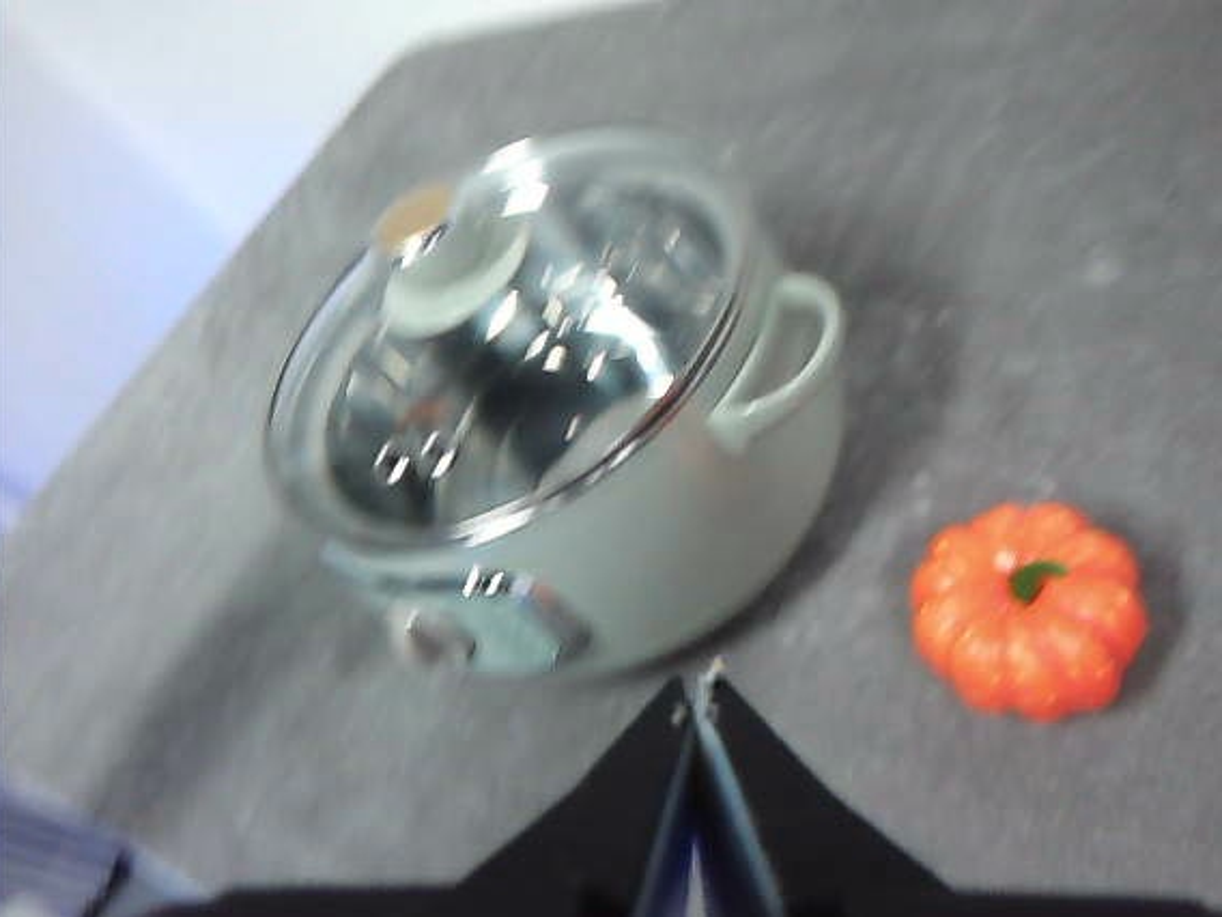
[request] Could you estimate how far the orange pumpkin is from the camera?
[reply] 338 millimeters.
[request] Find the true width of the pot.
[reply] 219 millimeters.
[request] Determine the distance from the pot located at <558, 410> to the orange pumpkin located at <1031, 623>.
[reply] 307 millimeters.
